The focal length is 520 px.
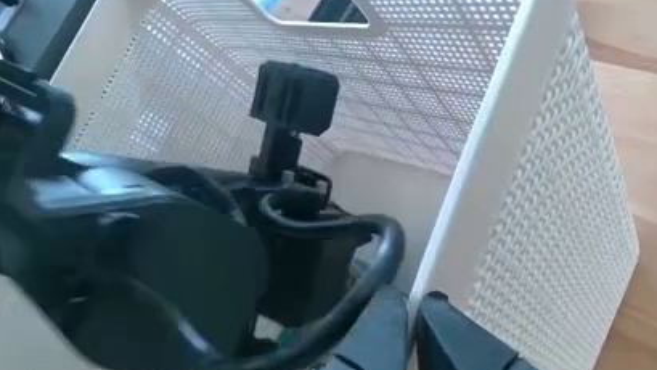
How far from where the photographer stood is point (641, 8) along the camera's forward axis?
0.999 feet

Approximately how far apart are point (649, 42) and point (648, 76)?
0.02 metres

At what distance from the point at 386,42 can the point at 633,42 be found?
16.4 cm

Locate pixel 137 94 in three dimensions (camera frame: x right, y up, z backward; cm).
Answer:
(-11.5, 5.5, -33.0)

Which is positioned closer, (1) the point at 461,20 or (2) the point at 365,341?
(2) the point at 365,341

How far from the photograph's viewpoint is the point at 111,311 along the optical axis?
16.0 cm

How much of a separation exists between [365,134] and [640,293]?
0.18 m

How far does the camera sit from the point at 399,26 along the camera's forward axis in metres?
0.23

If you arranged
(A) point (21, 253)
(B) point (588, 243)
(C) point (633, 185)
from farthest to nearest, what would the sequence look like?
(C) point (633, 185) > (B) point (588, 243) > (A) point (21, 253)

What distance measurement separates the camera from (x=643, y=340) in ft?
0.77

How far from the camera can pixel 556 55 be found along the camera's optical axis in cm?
13.8

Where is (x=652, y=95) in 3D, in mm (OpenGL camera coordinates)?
(181, 50, -280)

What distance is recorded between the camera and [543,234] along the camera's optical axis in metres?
0.16

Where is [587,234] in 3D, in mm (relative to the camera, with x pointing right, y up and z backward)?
(98, -18, -188)

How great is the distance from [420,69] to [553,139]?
108mm

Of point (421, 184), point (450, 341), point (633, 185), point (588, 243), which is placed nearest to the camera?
point (450, 341)

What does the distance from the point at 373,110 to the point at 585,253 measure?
0.15m

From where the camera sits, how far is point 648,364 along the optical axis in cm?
23.0

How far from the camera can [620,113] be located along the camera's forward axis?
11.26 inches

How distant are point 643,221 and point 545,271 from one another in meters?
0.13

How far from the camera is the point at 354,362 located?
71 millimetres

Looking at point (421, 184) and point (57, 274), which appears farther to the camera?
point (421, 184)

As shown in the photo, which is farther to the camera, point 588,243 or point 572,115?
point 588,243
